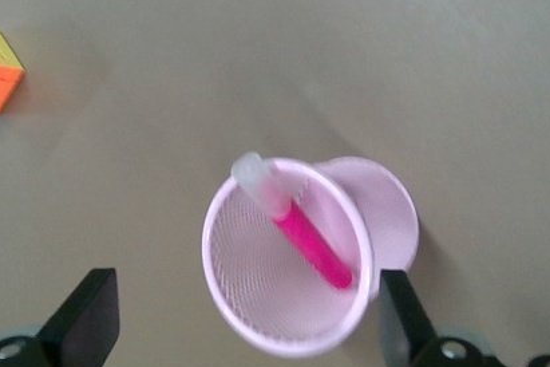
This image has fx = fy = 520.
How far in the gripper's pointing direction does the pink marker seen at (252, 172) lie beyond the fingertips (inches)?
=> 3.0 in
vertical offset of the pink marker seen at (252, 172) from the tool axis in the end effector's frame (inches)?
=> up 1.1 in
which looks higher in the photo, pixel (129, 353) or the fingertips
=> the fingertips
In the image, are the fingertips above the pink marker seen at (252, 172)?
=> no
